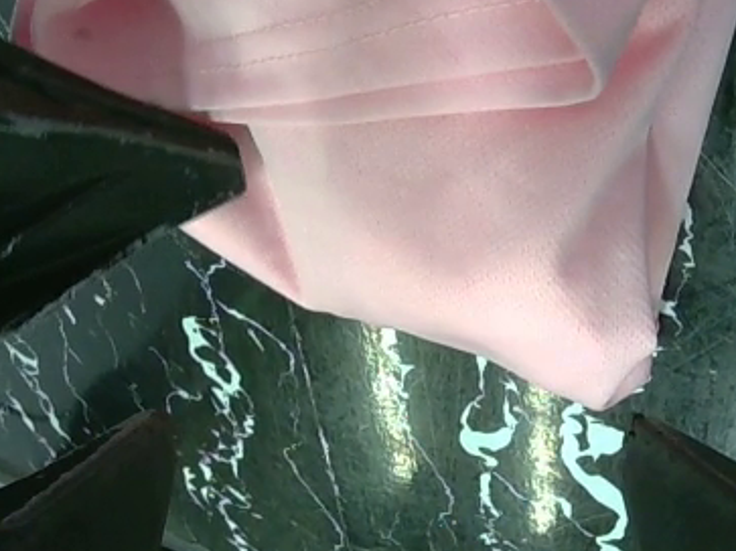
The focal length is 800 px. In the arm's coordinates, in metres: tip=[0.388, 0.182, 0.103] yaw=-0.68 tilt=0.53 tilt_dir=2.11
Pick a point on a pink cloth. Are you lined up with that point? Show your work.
Pink cloth: at (455, 39)
Where the gripper would land: (495, 293)
Error right in the picture ≈ -0.013 m
Error up in the picture ≈ 0.055 m
Picture right, in the arm's axes = (cos(yaw), sin(yaw)) = (cos(-0.68), sin(-0.68)) = (0.778, -0.629)
Picture up, in the arm's axes = (-sin(yaw), cos(yaw)) = (0.629, 0.778)
Move = error right × picture right + error up × picture up = -0.013 × (0.778, -0.629) + 0.055 × (0.629, 0.778) = (0.024, 0.051) m
New position = tip + move = (0.388, 0.182) + (0.024, 0.051) = (0.412, 0.233) m
Length of the move = √(0.024² + 0.051²) = 0.056 m
Lined up (within 0.02 m)? 0.056 ≥ 0.02, so no
